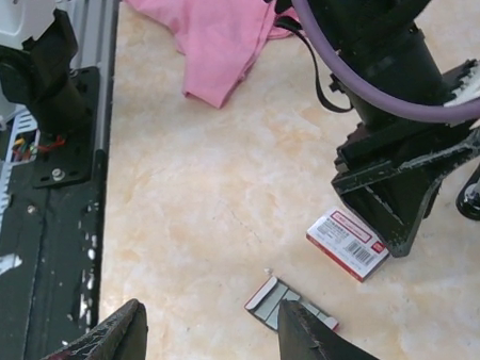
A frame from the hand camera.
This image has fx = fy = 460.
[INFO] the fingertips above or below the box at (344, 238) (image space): below
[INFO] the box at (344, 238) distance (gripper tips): 29.3 cm
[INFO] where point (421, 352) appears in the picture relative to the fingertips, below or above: below
